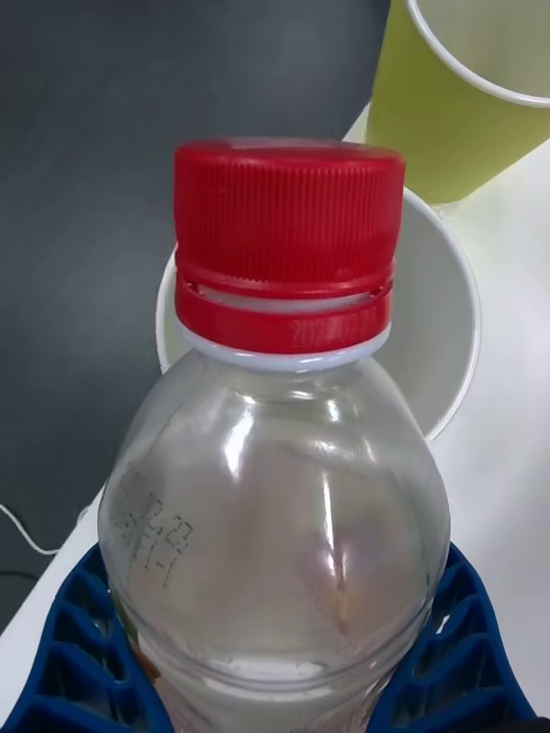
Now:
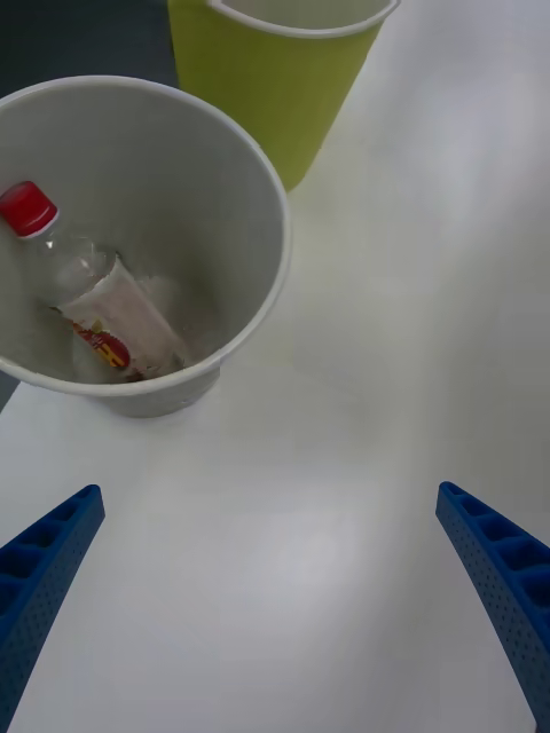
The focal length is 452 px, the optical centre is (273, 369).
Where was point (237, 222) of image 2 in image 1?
[419, 289]
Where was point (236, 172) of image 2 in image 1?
[435, 257]
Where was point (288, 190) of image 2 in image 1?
[460, 196]
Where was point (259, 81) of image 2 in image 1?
[472, 129]
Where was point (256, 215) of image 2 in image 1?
[444, 301]
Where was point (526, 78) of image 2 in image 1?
out of view
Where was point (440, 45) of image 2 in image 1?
out of view
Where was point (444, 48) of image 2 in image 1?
out of view
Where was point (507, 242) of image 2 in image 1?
out of view
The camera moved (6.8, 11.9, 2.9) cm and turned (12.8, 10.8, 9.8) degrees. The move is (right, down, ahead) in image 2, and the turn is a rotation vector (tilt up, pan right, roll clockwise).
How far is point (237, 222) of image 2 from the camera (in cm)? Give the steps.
Same point in image 1: (419, 289)
Lens distortion: small
Corrected for the turn = (419, 289) rotated by (-12.8, -10.8, -9.8) degrees = (321, 377)
Parallax in y = 377 − 222 = 155 px
Pixels from centre = 377 − 369 = 8 px
Depth = (focal length × move down − pixels from centre × move ahead) / parallax = (452 × 11.9 − 8 × 2.9) / 155 = (5378.8 − 23.2) / 155 = 5355.6 / 155 = 34.6 cm
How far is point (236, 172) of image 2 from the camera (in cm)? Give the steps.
Same point in image 1: (435, 257)
Lens distortion: small
Corrected for the turn = (435, 257) rotated by (-12.8, -10.8, -9.8) degrees = (329, 346)
Parallax in y = 346 − 172 = 174 px
Pixels from centre = 346 − 369 = -23 px
Depth = (focal length × move down − pixels from centre × move ahead) / parallax = (452 × 11.9 − (-23) × 2.9) / 174 = (5378.8 − (-66.7)) / 174 = 5445.5 / 174 = 31.3 cm
